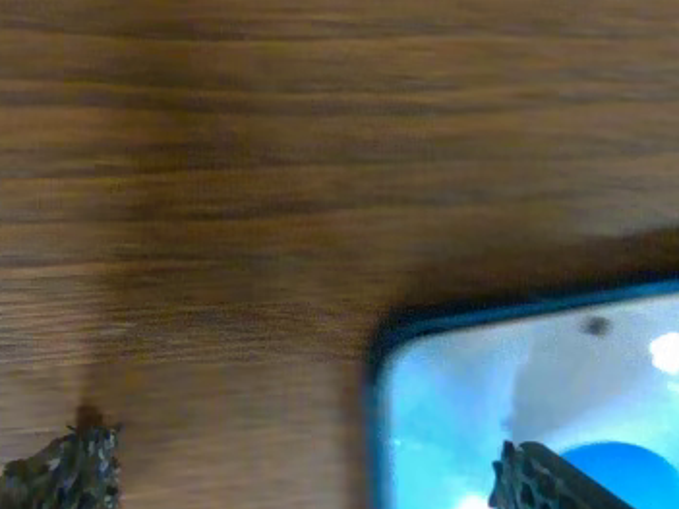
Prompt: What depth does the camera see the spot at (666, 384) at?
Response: 11.0 centimetres.

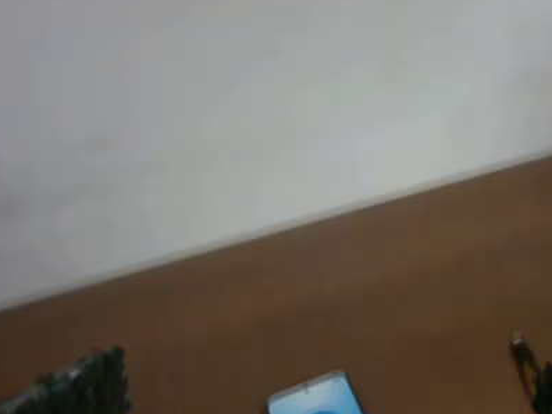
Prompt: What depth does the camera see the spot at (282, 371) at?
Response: 42.3 centimetres.

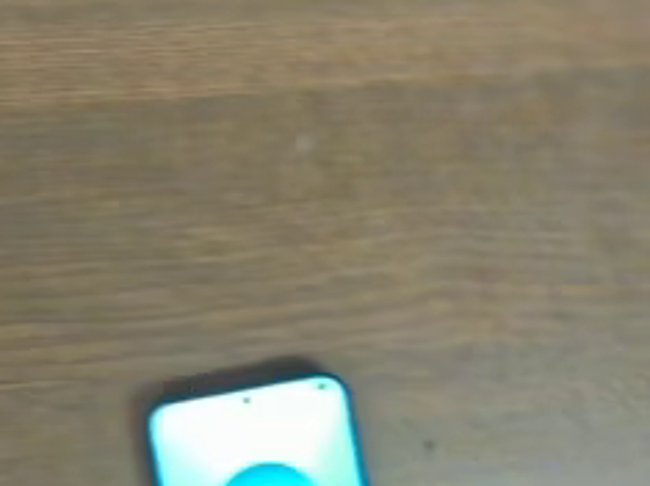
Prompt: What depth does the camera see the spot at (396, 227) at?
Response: 36.9 centimetres.

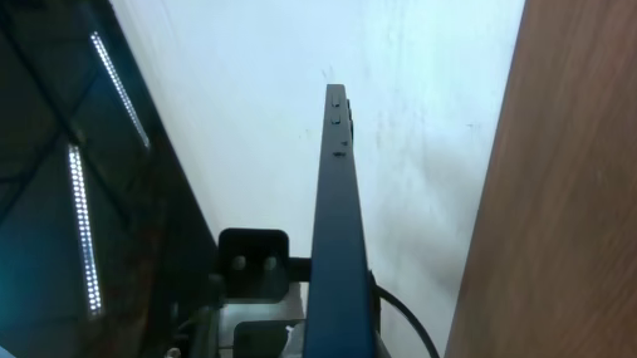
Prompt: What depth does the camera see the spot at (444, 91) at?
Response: 44.0 centimetres.

